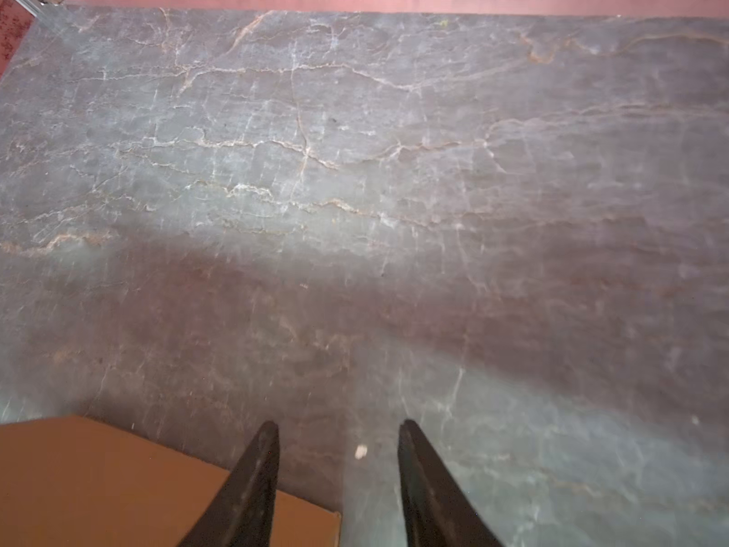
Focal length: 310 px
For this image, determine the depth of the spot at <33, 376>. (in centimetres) 24.4
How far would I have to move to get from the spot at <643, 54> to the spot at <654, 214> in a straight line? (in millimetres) 91
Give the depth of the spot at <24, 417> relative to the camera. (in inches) 9.3
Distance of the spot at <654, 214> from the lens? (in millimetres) 170
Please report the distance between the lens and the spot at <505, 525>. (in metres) 0.155
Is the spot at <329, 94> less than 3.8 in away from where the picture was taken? No.
